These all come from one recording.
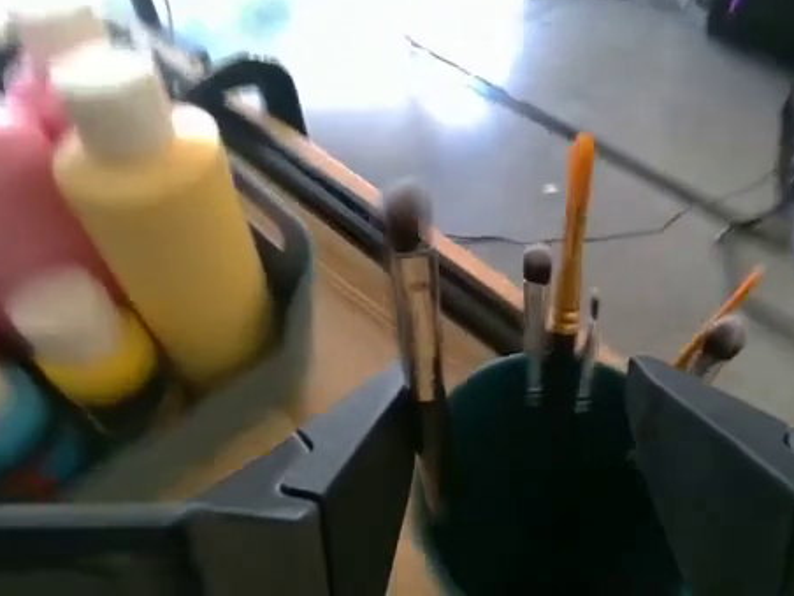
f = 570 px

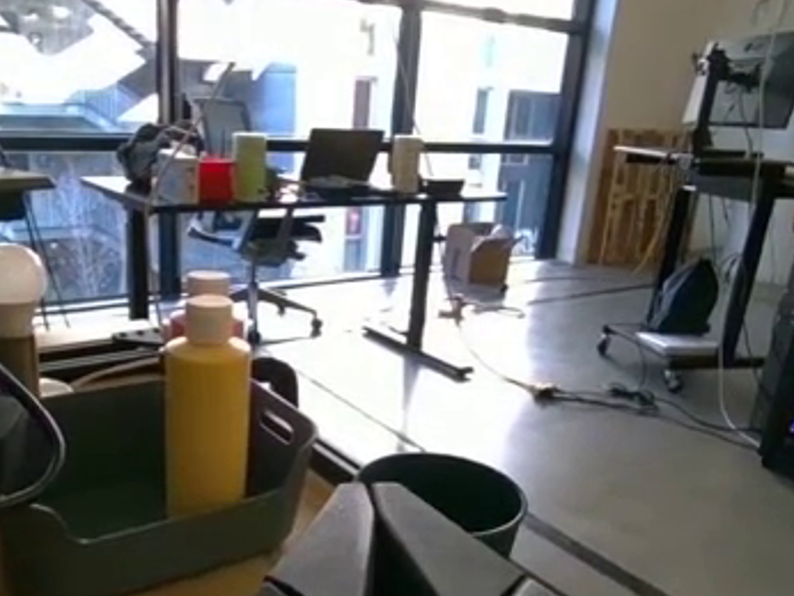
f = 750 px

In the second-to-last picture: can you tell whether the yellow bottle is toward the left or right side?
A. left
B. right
A
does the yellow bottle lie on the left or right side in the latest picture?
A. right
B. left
B
